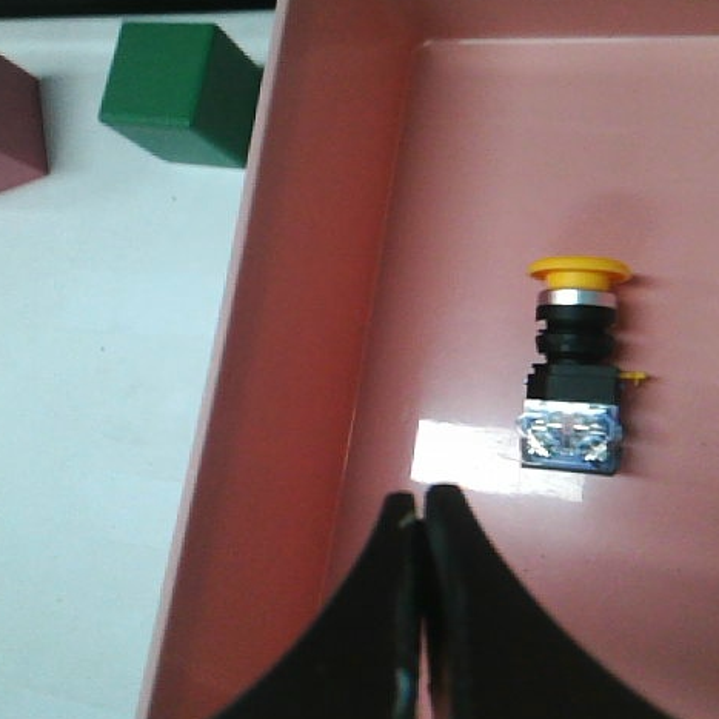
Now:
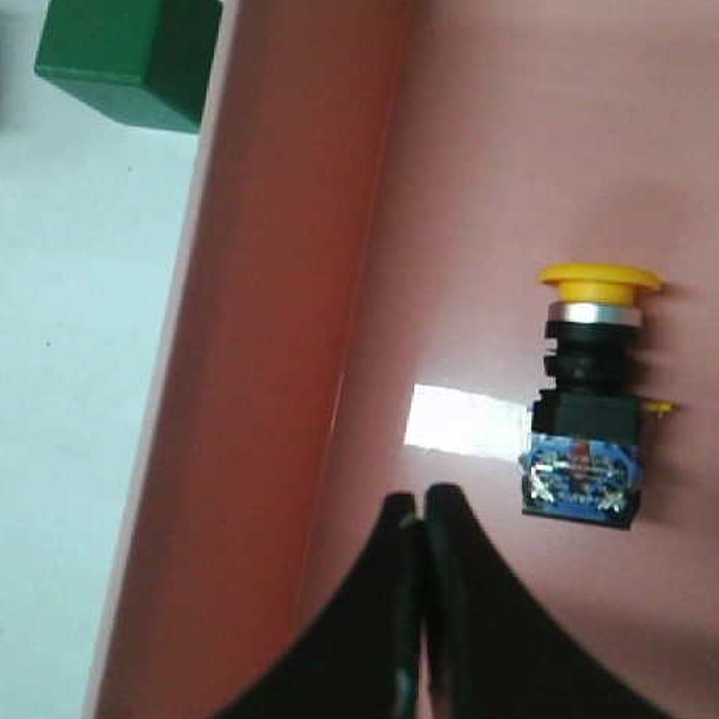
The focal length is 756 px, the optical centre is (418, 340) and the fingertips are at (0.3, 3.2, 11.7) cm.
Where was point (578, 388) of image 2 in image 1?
[565, 360]
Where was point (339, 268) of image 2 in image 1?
[358, 277]
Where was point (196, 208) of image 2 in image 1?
[248, 216]
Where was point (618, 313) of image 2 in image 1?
[596, 296]
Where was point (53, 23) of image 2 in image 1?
[114, 80]
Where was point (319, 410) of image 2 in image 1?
[342, 401]
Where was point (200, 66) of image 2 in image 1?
[237, 112]
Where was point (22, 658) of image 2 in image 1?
[86, 627]
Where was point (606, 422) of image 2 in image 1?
[589, 387]
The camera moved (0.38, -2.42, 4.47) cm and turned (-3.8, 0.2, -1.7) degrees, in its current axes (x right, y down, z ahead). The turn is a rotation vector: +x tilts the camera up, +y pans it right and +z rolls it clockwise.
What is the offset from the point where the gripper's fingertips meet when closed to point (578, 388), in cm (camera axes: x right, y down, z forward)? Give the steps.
Match in image 1: (565, 360)
Lens distortion: small
With the camera's turn undone = (565, 360) rotated by (3.8, -0.2, 1.7) degrees = (562, 314)
Parallax in y = 314 - 388 = -74 px
Pixels from centre = 314 - 340 = -26 px
Depth = (focal length × move down - pixels from centre × move ahead) / parallax = (756 × (-2.42) - (-26) × 4.47) / (-74) = (-1829.52 - (-116.22)) / (-74) = -1713.3 / (-74) = 23.2 cm
Right of the camera = (x - centre x) × depth / focal length = (578 - 418) × 23.2 / 756 = 4.9 cm
Down from the camera = (y - centre y) × depth / focal length = (388 - 340) × 23.2 / 756 = 1.5 cm
Offset = (right, down, depth) - fingertips = (4.9, 1.5, 23.2) - (0.3, 3.2, 11.7) = (4.6, -1.7, 11.5) cm
Between the fingers? no
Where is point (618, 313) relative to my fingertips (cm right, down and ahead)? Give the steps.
Match in image 1: (596, 296)
Lens distortion: small
With the camera's turn undone = (596, 296) rotated by (3.8, -0.2, 1.7) degrees = (596, 251)
Parallax in y = 251 - 313 = -62 px
Pixels from centre = 251 - 340 = -89 px
Depth = (focal length × move down - pixels from centre × move ahead) / parallax = (756 × (-2.42) - (-89) × 4.47) / (-62) = (-1829.52 - (-397.83)) / (-62) = -1431.69 / (-62) = 23.1 cm
Right of the camera = (x - centre x) × depth / focal length = (618 - 418) × 23.1 / 756 = 6.1 cm
Down from the camera = (y - centre y) × depth / focal length = (313 - 340) × 23.1 / 756 = -0.8 cm
Offset = (right, down, depth) - fingertips = (6.1, -0.8, 23.1) - (0.3, 3.2, 11.7) = (5.8, -4.0, 11.4) cm
Between the fingers? no
